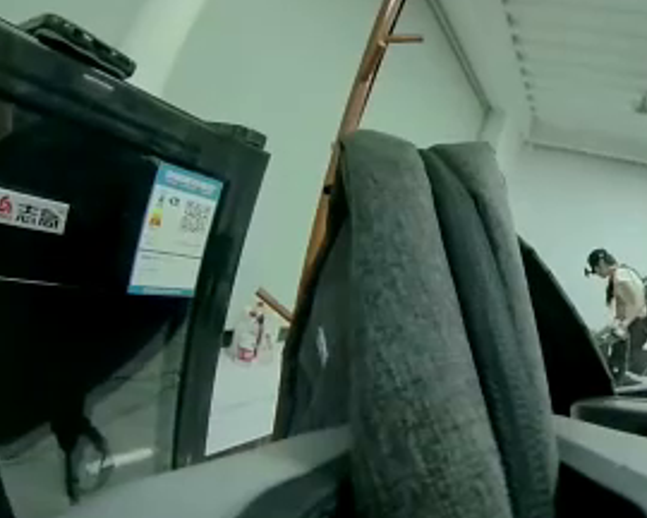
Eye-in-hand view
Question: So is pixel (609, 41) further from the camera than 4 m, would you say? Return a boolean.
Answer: false

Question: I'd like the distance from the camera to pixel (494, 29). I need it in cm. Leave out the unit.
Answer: 214

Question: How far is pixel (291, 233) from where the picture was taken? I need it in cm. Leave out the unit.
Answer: 168

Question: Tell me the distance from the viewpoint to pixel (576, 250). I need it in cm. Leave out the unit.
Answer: 318

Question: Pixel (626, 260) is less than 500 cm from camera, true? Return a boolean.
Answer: true

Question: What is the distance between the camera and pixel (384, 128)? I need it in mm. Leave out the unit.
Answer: 1955

